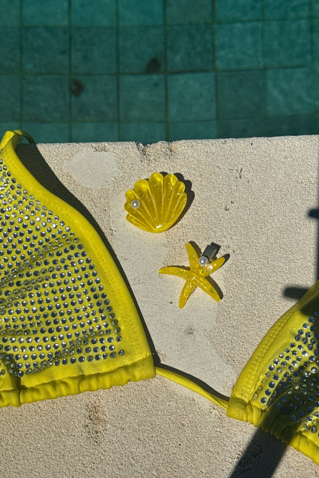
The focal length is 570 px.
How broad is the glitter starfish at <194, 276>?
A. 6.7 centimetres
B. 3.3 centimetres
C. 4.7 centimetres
C.
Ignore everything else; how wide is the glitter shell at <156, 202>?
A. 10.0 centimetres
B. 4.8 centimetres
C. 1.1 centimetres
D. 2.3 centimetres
B.
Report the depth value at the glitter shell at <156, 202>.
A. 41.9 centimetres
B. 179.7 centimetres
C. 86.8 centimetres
A.
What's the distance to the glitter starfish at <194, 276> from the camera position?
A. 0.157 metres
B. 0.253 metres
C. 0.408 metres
C.
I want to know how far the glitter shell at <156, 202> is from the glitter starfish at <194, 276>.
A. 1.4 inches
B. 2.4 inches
B.
